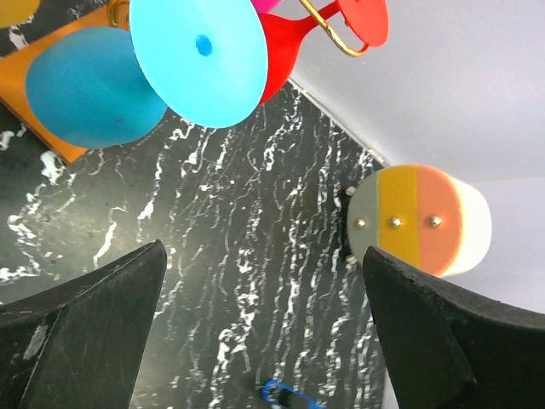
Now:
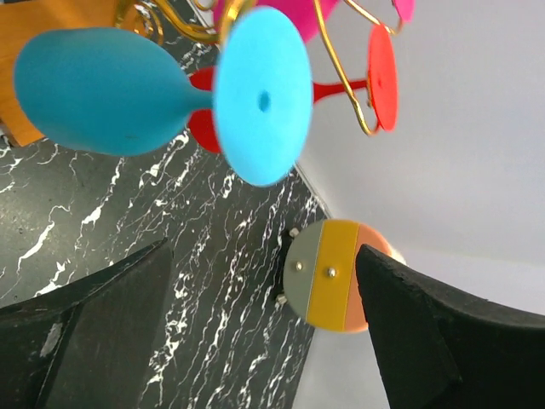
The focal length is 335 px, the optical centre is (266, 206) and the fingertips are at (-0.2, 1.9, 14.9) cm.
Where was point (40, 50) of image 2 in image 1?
[36, 68]
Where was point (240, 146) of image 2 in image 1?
[186, 95]
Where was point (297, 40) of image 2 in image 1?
out of view
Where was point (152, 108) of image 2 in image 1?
[126, 87]
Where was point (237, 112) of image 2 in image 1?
[169, 60]
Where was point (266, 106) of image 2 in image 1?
[208, 49]
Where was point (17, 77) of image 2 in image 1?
[28, 97]
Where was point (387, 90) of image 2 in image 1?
[369, 2]
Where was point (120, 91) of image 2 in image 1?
[96, 80]
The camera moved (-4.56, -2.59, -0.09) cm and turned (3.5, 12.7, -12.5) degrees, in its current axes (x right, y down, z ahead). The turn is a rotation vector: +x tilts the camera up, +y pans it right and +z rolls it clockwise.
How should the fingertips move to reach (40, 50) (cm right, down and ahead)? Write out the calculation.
Match in image 1: (36, 68)
Lens distortion: small
Corrected for the turn = (36, 68) rotated by (-3.5, -12.7, 12.5) degrees = (-42, 5)
Disparity in x = -42 - 40 = -82 px
Pixels from centre = -42 - 266 = -308 px
Depth = (focal length * move right - pixels from centre * move ahead) / disparity = (335 * (-4.56) - (-308) * (-0.09)) / (-82) = (-1527.6 - 27.72) / (-82) = -1555.32 / (-82) = 19.0 cm
Right of the camera ~ -13.0 cm
Down from the camera ~ -9.0 cm
Offset = (right, down, depth) - fingertips = (-13.0, -9.0, 19.0) - (-0.2, 1.9, 14.9) = (-12.8, -10.9, 4.1) cm
Would closing now pinch that exact spot? no
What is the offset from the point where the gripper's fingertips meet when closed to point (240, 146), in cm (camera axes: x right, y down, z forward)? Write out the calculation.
Match in image 1: (186, 95)
Lens distortion: small
Corrected for the turn = (186, 95) rotated by (-3.5, -12.7, 12.5) degrees = (131, 86)
Disparity in x = 131 - 240 = -109 px
Pixels from centre = 131 - 266 = -135 px
Depth = (focal length * move right - pixels from centre * move ahead) / disparity = (335 * (-4.56) - (-135) * (-0.09)) / (-109) = (-1527.6 - 12.15) / (-109) = -1539.75 / (-109) = 14.1 cm
Right of the camera = (x - centre x) * depth / focal length = (240 - 266) * 14.1 / 335 = -1.1 cm
Down from the camera = (y - centre y) * depth / focal length = (146 - 206) * 14.1 / 335 = -2.5 cm
Offset = (right, down, depth) - fingertips = (-1.1, -2.5, 14.1) - (-0.2, 1.9, 14.9) = (-0.9, -4.4, -0.8) cm
Would closing now pinch that exact spot? no
